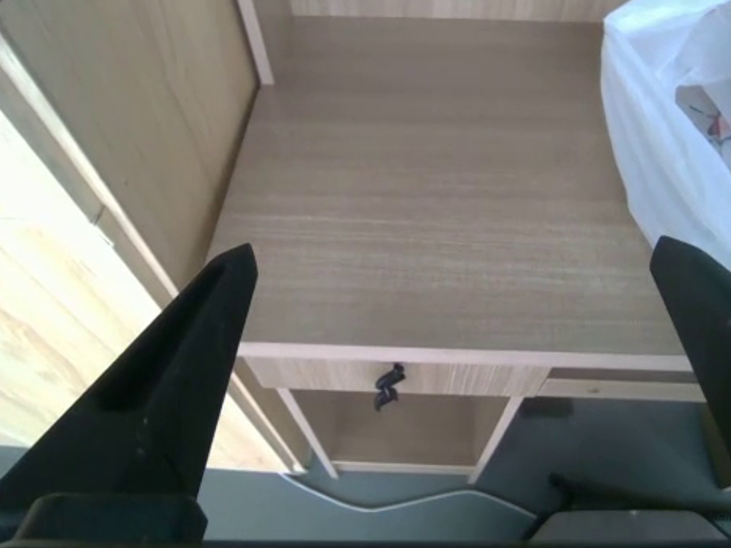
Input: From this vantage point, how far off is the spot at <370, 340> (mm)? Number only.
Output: 408
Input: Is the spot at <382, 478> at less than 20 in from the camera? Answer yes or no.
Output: no
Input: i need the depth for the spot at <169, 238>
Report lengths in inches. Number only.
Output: 17.0
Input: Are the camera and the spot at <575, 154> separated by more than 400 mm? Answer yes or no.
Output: yes
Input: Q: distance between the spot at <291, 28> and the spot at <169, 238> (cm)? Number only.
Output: 36.2
